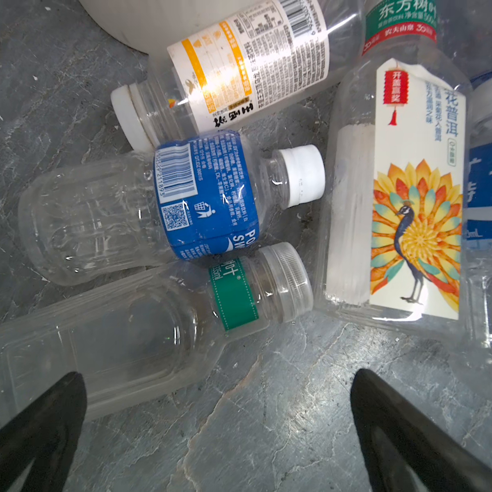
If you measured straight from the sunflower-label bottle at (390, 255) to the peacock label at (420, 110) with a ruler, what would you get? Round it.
Straight line: 7 centimeters.
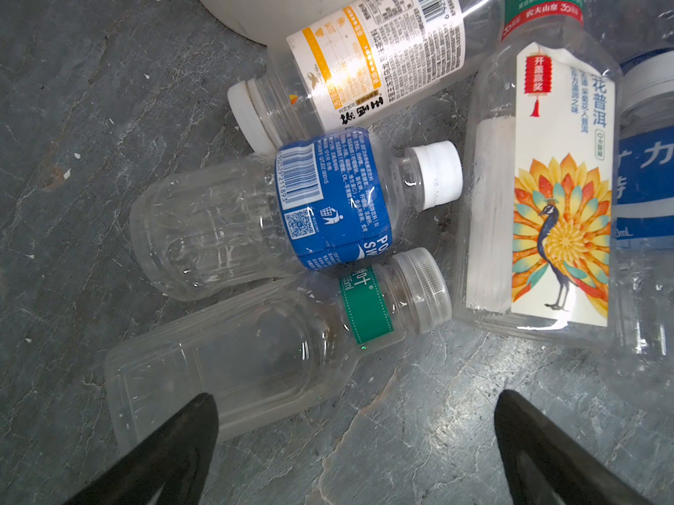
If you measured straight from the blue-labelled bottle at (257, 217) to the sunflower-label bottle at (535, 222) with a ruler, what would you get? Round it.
Straight line: 12 centimeters.
